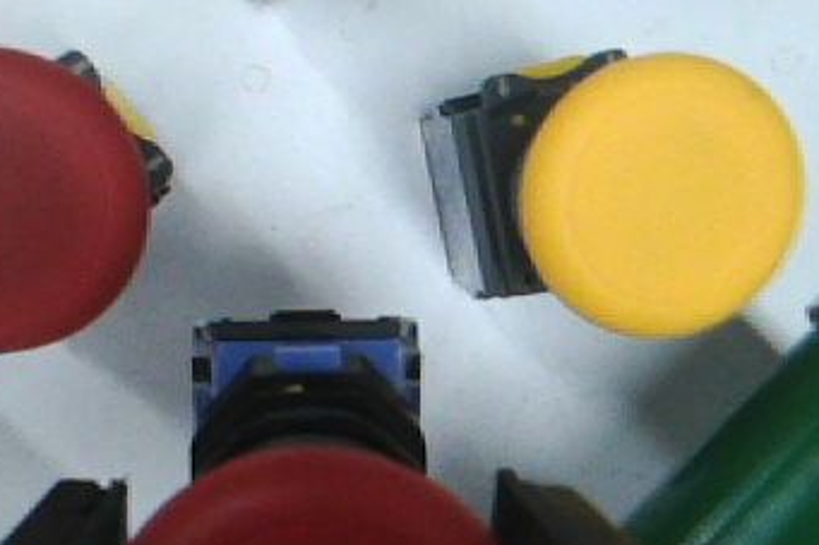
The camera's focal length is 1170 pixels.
The real-world width of the yellow button at <664, 176> is close to 3.7 cm.
The distance from the camera to the yellow button at <664, 176> is 15.6 cm.
